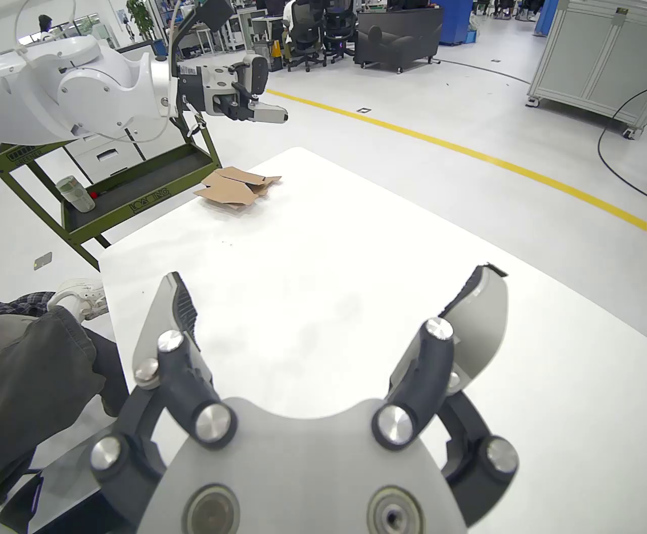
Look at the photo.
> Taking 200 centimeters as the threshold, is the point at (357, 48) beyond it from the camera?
Yep
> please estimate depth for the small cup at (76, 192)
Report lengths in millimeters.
About 835 millimeters from the camera.
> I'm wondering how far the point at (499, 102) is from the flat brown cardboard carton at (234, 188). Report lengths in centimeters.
roughly 307.2 centimeters
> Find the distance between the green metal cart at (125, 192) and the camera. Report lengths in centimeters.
The depth is 97.9 centimeters.
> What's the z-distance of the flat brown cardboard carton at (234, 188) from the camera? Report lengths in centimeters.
Looks like 56.6 centimeters.
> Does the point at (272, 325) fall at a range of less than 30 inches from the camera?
Yep
